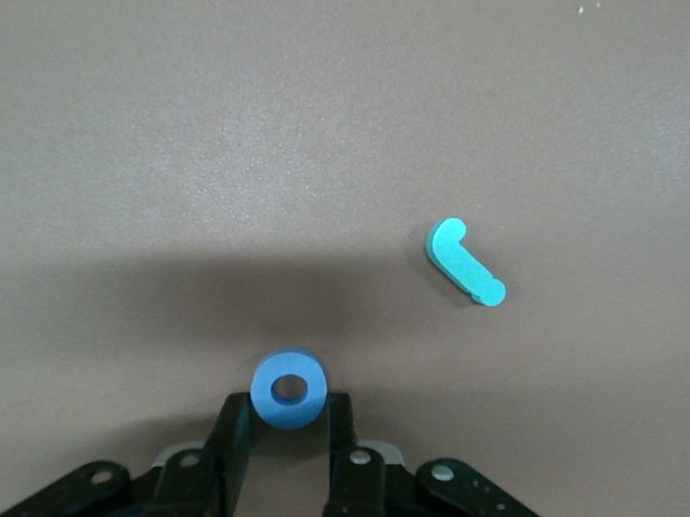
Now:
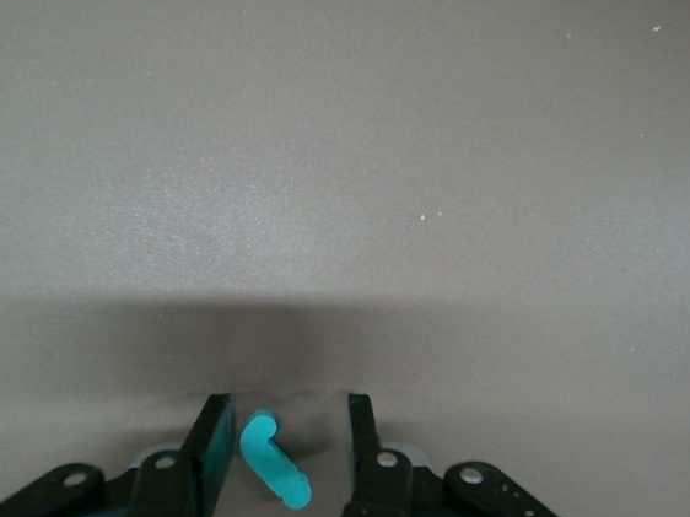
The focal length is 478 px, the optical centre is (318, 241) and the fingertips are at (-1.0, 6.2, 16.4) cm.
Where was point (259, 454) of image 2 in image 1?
[452, 256]
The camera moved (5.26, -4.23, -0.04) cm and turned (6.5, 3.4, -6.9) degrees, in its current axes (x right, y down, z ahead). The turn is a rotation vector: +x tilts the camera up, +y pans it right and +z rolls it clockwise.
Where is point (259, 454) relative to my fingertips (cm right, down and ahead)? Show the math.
Same point in image 1: (452, 256)
Lens distortion: small
Corrected for the turn = (452, 256) rotated by (-6.5, -3.4, 6.9) degrees = (417, 324)
Shift in x = 417 − 259 = 158 px
Pixels from centre = 417 − 318 = 99 px
Depth = (focal length × move right − pixels from centre × move ahead) ÷ shift = (478 × 5.26 − 99 × (-0.04)) ÷ 158 = (2514.28 − (-3.96)) ÷ 158 = 2518.24 ÷ 158 = 15.9 cm
Right of the camera = (x − centre x) × depth ÷ focal length = (259 − 318) × 15.9 ÷ 478 = -2.0 cm
Down from the camera = (y − centre y) × depth ÷ focal length = (454 − 241) × 15.9 ÷ 478 = 7.1 cm
From the fingertips = (right, down, depth) − fingertips = (-2.0, 7.1, 15.9) − (-1.0, 6.2, 16.4) = (-1.0, 0.9, -0.5) cm
Would closing now pinch that exact spot? yes
